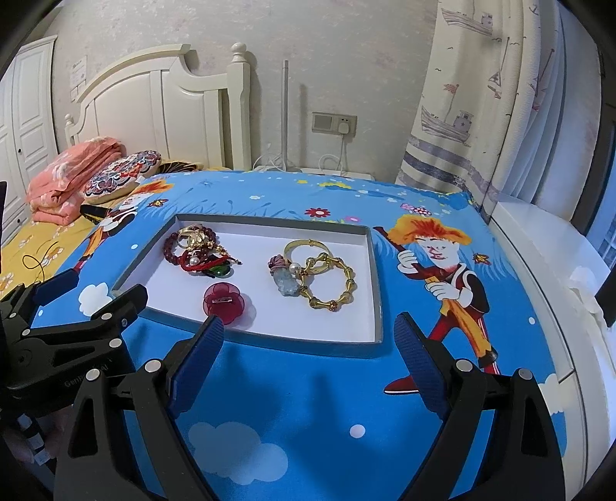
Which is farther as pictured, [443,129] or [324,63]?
[324,63]

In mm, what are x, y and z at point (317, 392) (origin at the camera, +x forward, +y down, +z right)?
(176, 116, 7)

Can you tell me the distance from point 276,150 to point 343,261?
80.9 cm

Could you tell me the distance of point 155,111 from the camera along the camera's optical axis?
0.808 metres

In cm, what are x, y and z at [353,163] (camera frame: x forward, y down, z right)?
(93.1, -37.8, 18.2)

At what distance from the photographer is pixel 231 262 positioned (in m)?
0.289

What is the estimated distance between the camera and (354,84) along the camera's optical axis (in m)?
0.722

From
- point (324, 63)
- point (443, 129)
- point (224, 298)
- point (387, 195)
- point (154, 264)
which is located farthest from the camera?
point (324, 63)

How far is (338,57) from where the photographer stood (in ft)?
2.162

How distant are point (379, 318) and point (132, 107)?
4.585 ft

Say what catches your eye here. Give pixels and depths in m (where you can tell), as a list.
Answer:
- red flower brooch (225, 305): 0.214 m
- gold bamboo-link bracelet (331, 289)
- gold bangle (304, 247)
- dark red bead bracelet (173, 251)
- shallow grey box (346, 250): 0.309 m
- curtain (481, 116)

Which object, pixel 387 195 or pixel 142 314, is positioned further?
pixel 387 195

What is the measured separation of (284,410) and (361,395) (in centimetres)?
6.6

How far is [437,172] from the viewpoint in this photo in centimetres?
57.5

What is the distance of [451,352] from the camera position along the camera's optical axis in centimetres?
20.1

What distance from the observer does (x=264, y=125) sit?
2.867 feet

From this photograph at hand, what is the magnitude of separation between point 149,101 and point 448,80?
48.42 inches

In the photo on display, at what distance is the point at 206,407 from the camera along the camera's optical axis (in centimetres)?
15.6
